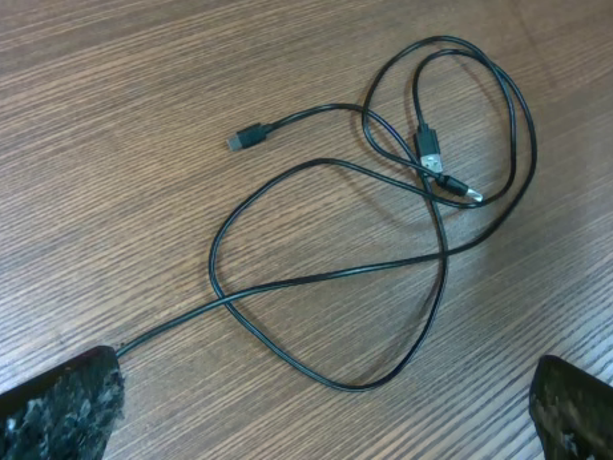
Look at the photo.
Give me the side offset to the small plug seen at x=249, y=136, measured from the fingertips.
A. 4.9 centimetres to the left
B. 4.9 centimetres to the right
A
How much reach is still needed along the approach axis to get level with the small plug seen at x=249, y=136?
A. 2.1 centimetres
B. 8.8 centimetres
C. 18.2 centimetres
D. 4.3 centimetres
C
